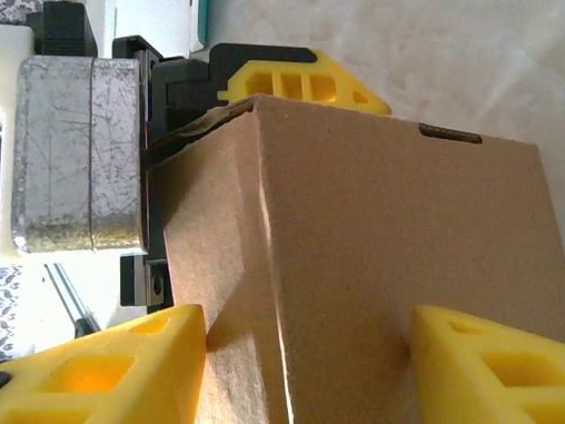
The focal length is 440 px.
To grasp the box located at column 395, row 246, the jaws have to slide right.
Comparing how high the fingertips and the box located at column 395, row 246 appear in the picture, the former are lower.
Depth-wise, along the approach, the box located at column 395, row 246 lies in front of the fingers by 1.5 centimeters.
